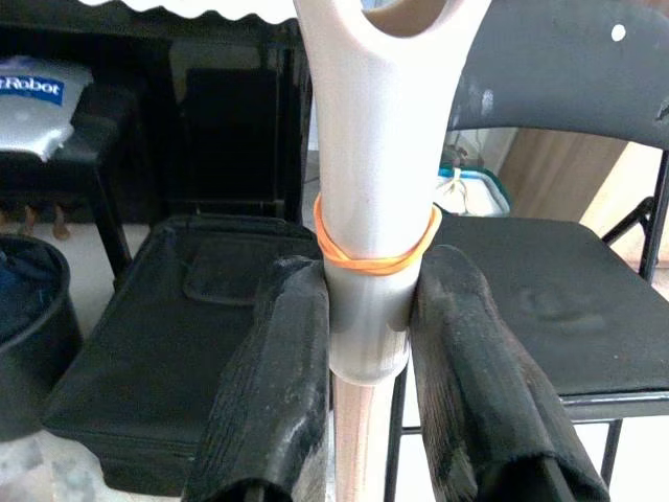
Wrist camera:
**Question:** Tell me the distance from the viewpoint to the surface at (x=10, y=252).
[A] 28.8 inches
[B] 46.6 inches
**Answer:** A

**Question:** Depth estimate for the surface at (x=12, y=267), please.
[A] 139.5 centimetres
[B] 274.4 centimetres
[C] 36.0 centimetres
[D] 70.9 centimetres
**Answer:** D

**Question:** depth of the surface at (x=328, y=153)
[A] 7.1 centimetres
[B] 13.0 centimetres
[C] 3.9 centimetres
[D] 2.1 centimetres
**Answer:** A

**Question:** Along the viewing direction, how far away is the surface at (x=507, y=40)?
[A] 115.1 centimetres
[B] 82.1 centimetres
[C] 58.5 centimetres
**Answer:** C

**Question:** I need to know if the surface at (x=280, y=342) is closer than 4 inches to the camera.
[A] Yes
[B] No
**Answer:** A

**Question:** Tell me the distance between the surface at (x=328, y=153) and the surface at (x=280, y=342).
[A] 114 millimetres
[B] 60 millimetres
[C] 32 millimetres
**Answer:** C

